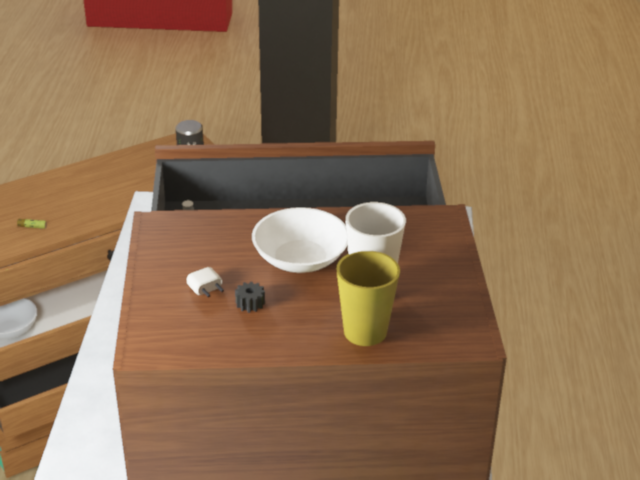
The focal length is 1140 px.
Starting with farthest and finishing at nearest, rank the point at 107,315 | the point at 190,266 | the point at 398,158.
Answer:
the point at 107,315, the point at 398,158, the point at 190,266

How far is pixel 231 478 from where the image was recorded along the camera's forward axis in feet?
4.655

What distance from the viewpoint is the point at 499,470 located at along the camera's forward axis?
2.762 meters

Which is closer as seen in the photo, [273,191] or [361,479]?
[361,479]

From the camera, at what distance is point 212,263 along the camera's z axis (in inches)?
57.77

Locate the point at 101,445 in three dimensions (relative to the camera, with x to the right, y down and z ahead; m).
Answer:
(-0.315, 0.297, 1.651)

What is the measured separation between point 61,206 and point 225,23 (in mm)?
2102

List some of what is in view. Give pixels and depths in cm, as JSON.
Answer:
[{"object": "plug", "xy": [205, 281], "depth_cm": 140.8}, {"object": "bowl", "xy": [300, 239], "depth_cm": 150.4}]

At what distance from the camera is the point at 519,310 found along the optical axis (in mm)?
3250

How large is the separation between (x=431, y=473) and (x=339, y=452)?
12.4 centimetres

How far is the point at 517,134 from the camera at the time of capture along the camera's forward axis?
13.224 ft

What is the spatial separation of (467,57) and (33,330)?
2413 mm

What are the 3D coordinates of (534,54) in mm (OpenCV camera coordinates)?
(849, -734, 4527)

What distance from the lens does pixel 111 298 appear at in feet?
6.301

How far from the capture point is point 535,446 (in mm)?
2827

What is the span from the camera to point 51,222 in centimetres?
264.6

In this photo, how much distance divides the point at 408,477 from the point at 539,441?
4.874 ft

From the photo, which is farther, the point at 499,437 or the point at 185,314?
the point at 499,437
